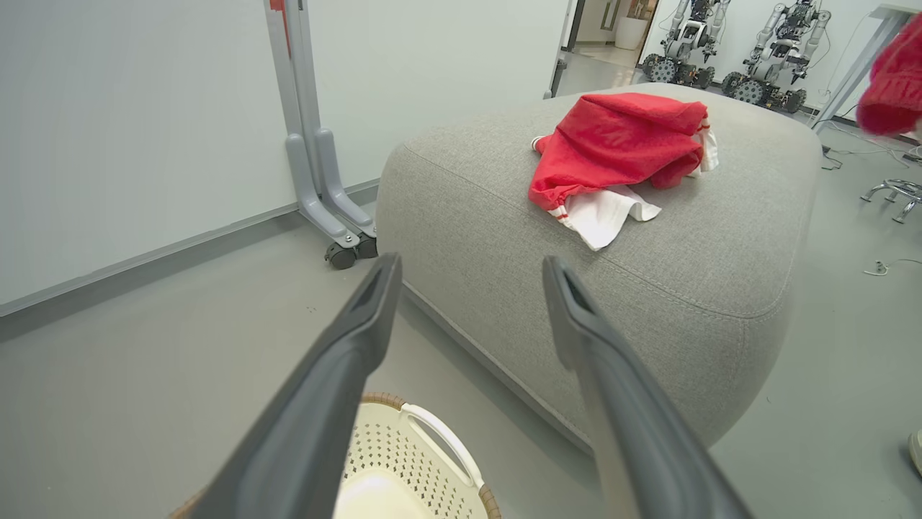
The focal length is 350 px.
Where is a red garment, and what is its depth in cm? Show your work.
Pixel: (625, 139)
Endpoints: (541, 158), (707, 125)
Size in the image = sqrt((707 - 541)^2 + (158 - 125)^2) = 169 px
Physical size ≈ 17.1 cm
Depth = focal length * physical size / size in the image = 350 * 17.1 / 169 = 35.4 cm
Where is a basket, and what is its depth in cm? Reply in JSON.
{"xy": [405, 481], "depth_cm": 44.4}
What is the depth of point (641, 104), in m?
0.351
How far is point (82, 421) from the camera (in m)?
0.458
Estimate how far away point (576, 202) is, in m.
0.380
